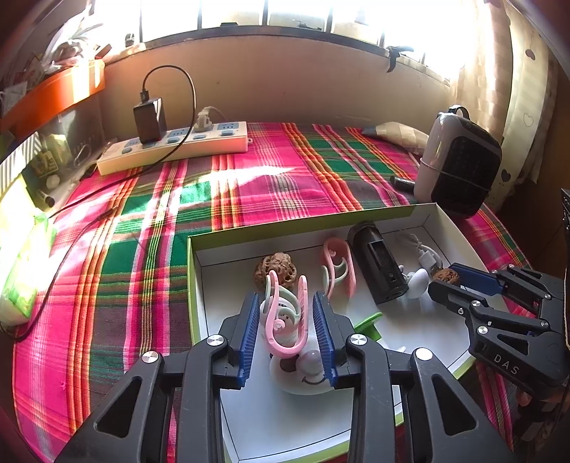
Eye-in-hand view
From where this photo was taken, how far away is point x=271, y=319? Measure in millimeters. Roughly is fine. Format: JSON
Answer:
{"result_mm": 105}
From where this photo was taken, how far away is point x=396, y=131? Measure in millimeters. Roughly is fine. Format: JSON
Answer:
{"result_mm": 369}
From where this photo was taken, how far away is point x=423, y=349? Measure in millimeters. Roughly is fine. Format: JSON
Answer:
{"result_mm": 63}
